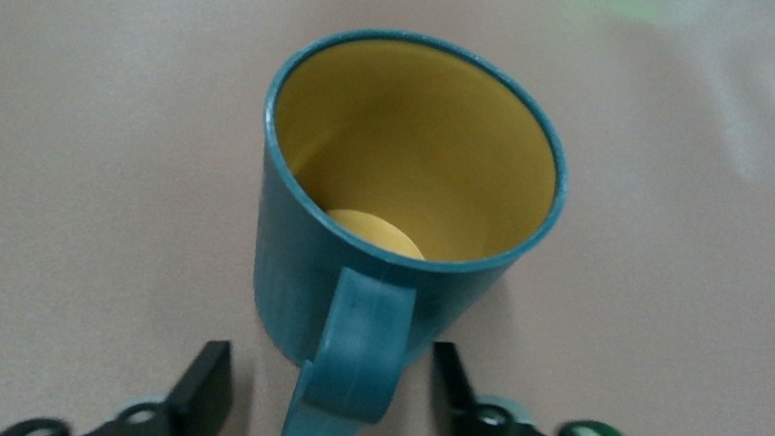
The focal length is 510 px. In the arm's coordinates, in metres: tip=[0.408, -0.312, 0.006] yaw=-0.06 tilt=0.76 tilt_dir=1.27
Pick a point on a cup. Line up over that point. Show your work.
Cup: at (397, 232)
Going straight down, the gripper lands at: (332, 363)
Gap right in the image ≈ 0.029 m
Gap up in the image ≈ 0.059 m
Image right, in the arm's axes = (cos(yaw), sin(yaw)) = (cos(-0.06), sin(-0.06)) = (0.998, -0.060)
Image up, in the arm's axes = (-sin(yaw), cos(yaw)) = (0.060, 0.998)
Move = gap right × image right + gap up × image up = 0.029 × (0.998, -0.060) + 0.059 × (0.060, 0.998) = (0.032, 0.057) m
New position = tip + move = (0.408, -0.312) + (0.032, 0.057) = (0.440, -0.255) m
Distance to move = √(0.032² + 0.057²) = 0.065 m
Lined up to begin with (within 0.02 m)? 0.065 ≥ 0.02, so no
